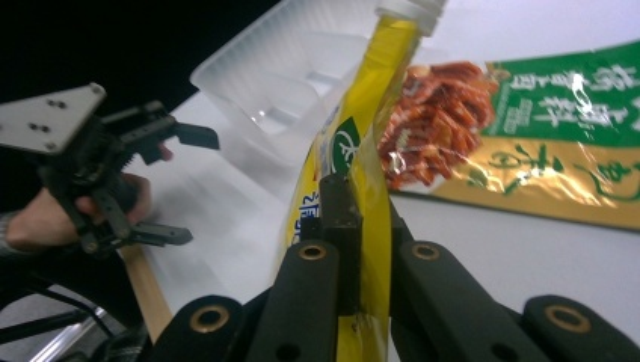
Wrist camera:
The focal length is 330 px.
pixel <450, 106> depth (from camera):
282 millimetres
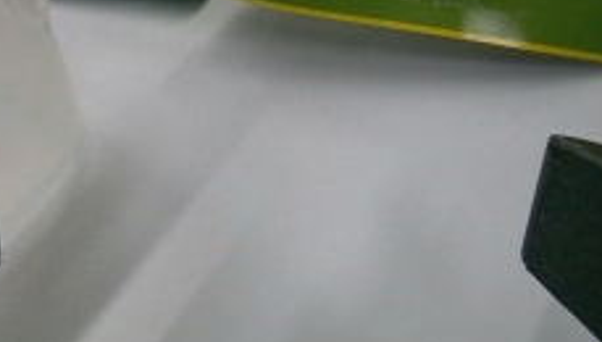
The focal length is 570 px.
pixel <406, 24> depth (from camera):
173 millimetres
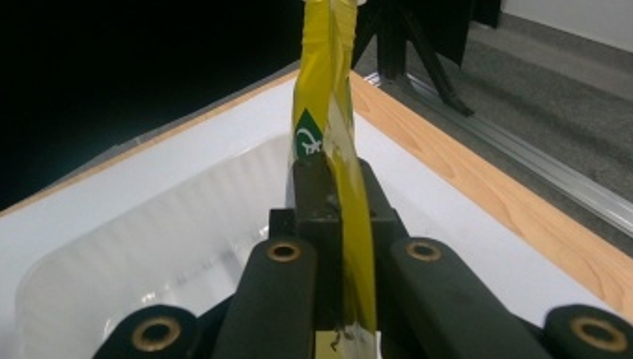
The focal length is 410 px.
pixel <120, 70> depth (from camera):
1075 millimetres
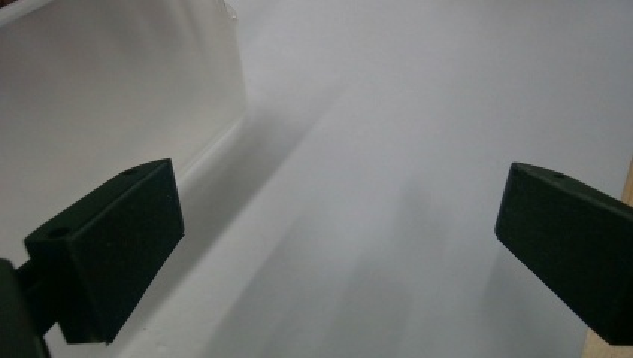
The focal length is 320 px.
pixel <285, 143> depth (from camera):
167 millimetres
